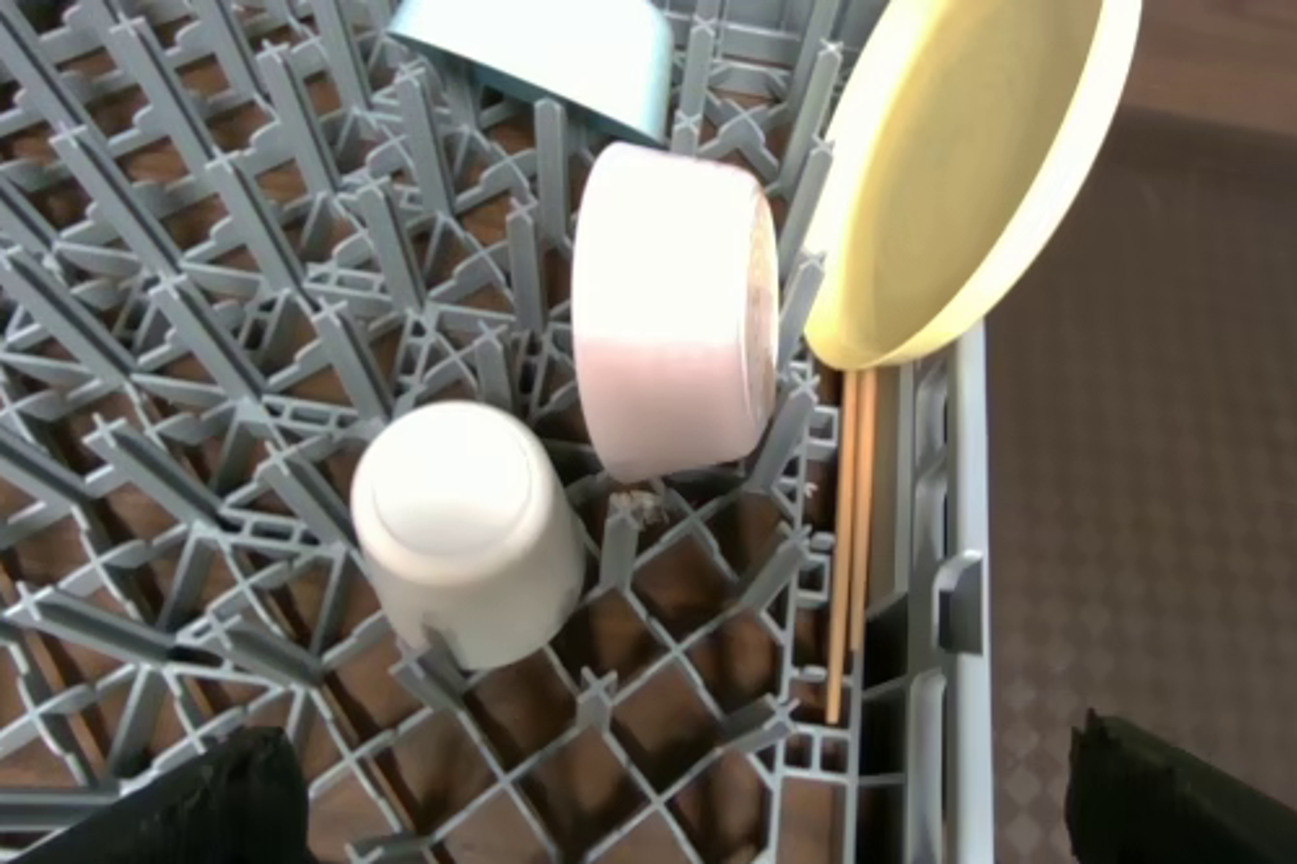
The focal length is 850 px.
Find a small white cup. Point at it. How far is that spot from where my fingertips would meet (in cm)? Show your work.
Where the fingertips would meet: at (672, 769), depth ≈ 9.5 cm
Small white cup: at (468, 528), depth ≈ 23.0 cm
Forward = object depth - fingertip depth = 23.0 - 9.5 = 13.5 cm
Right of the fingertips ≈ -5.7 cm
Down from the fingertips ≈ -1.8 cm
Total distance = √(forward² + right² + down²) = √(13.5² + (-5.7)² + (-1.8)²) = 14.8 cm
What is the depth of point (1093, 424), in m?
0.389
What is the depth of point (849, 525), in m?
0.339
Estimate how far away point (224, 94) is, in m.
0.402
